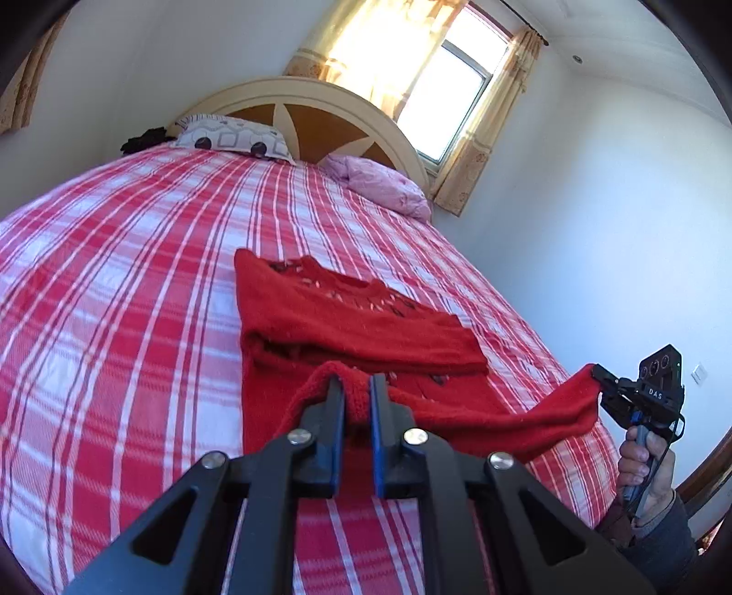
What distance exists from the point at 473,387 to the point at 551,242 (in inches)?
70.29

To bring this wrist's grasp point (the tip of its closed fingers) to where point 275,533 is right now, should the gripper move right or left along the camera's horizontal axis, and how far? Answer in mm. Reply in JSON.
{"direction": "left", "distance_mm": 16}

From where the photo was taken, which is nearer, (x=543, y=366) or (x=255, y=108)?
(x=543, y=366)

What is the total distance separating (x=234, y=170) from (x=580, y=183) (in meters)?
2.125

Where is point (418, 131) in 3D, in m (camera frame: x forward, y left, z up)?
(1.662, -0.432, 1.287)

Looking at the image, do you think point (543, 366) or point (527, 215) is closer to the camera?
point (543, 366)

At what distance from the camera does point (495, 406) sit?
1.192ft

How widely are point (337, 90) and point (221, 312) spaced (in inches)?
65.79

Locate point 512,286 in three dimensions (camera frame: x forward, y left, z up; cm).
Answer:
(184.5, -114.5, 18.8)

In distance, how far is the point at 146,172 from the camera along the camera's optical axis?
20.78 inches

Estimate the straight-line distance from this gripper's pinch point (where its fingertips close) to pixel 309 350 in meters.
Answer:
0.170

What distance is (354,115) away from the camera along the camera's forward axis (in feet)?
4.655

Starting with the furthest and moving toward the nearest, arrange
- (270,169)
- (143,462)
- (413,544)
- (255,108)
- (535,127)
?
(535,127) > (255,108) > (270,169) > (413,544) > (143,462)

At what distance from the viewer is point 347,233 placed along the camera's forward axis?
737mm

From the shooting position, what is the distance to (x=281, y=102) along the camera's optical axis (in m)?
1.280

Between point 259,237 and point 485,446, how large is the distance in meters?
0.475

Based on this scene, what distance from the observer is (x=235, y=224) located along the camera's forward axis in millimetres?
481

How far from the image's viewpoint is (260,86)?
3.893 ft

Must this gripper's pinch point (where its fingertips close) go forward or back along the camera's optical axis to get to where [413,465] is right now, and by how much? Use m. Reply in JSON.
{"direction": "back", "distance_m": 0.060}

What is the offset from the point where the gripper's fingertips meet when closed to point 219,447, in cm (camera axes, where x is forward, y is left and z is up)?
(5.2, 10.9, -7.2)

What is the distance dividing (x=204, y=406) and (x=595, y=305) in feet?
6.084

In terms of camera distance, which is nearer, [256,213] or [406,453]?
[406,453]

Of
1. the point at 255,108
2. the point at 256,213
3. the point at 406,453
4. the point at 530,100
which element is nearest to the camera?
the point at 406,453

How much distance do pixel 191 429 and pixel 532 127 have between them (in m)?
2.718

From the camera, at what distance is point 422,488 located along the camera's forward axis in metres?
0.061

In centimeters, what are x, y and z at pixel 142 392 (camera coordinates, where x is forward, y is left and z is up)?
(17.8, 18.4, -6.9)

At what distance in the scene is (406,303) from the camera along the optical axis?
1.722ft
